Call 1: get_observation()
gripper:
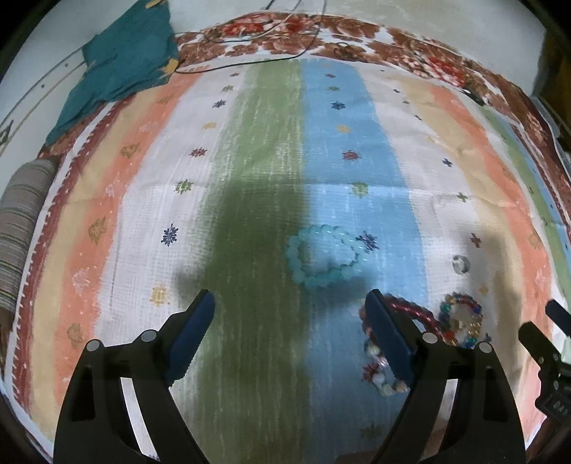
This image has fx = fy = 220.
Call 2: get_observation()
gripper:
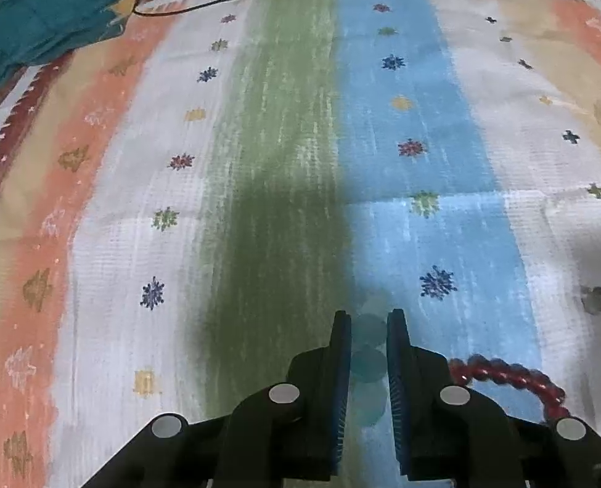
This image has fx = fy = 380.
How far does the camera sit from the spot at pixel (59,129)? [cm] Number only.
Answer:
36.2
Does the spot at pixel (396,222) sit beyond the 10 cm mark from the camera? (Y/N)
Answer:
Y
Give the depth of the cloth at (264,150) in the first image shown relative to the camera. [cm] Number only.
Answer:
24.5
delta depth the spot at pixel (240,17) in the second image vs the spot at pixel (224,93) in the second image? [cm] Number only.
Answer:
7.4
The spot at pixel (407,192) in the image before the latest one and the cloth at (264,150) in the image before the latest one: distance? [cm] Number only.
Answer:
17.1
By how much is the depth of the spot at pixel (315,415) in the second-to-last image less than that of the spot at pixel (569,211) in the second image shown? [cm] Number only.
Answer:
10.0
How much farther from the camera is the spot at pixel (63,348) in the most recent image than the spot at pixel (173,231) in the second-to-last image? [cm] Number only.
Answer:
4.0
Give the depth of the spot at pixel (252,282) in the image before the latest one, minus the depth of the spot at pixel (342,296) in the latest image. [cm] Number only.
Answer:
-5.3
